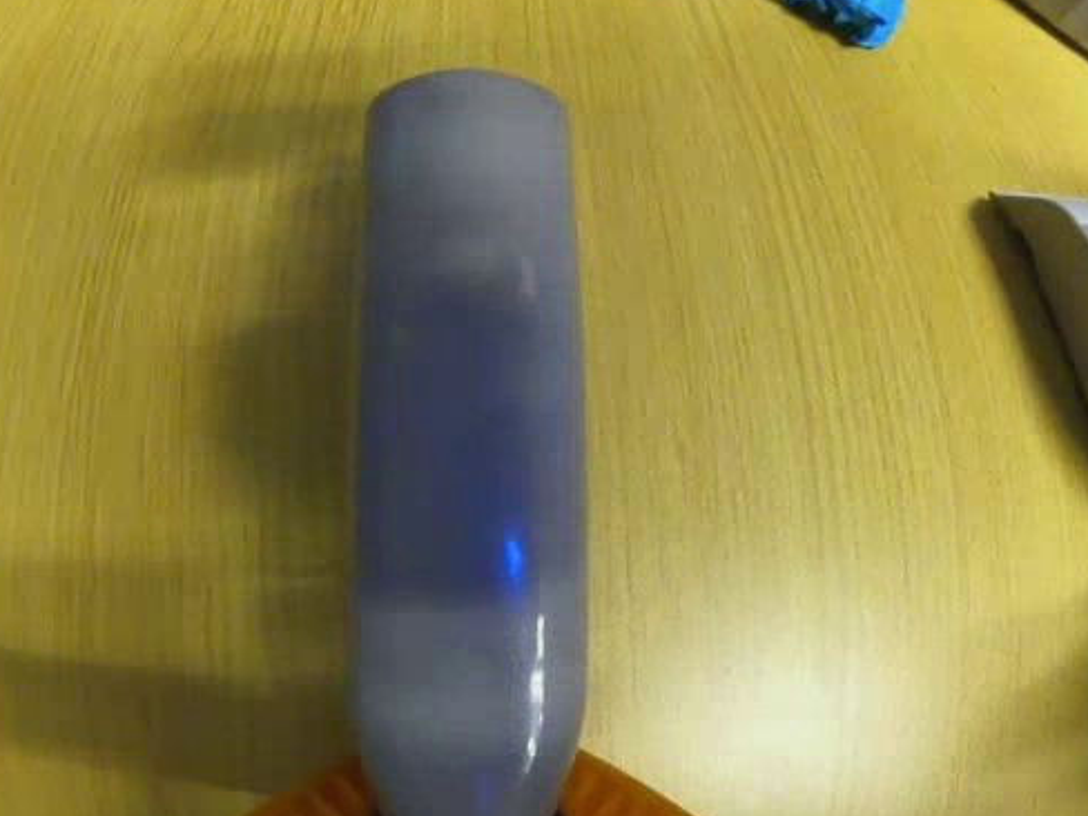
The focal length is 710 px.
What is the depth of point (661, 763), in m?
0.144
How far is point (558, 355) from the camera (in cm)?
11.6
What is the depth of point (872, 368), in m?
0.165
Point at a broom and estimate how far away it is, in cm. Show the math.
Pixel: (471, 442)
Endpoints: (353, 644), (585, 644)
Size in pixels = 585 - 353 = 232 px
True size ~ 3.6 cm
Depth = focal length * true size / size in pixels = 710 * 3.6 / 232 = 11.0 cm
